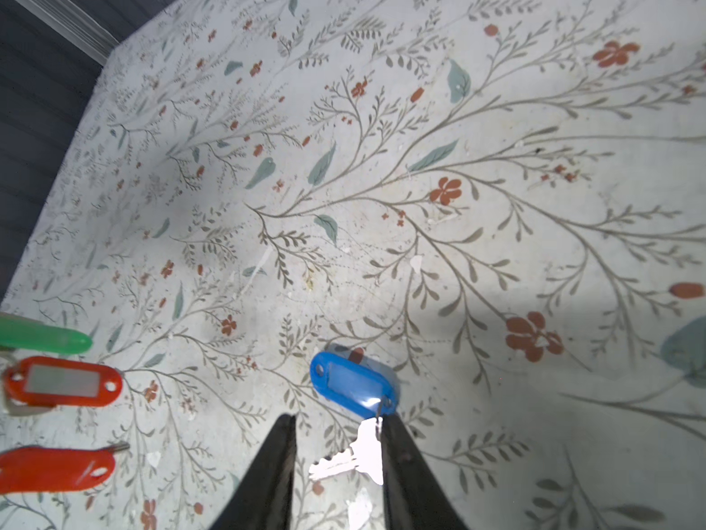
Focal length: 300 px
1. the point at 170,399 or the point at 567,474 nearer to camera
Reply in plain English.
Comparing the point at 170,399 and the point at 567,474, the smaller distance from the camera belongs to the point at 567,474.
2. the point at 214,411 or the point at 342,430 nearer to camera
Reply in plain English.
Comparing the point at 214,411 and the point at 342,430, the smaller distance from the camera belongs to the point at 342,430.
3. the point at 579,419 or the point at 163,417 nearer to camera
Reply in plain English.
Comparing the point at 579,419 and the point at 163,417, the smaller distance from the camera belongs to the point at 579,419.
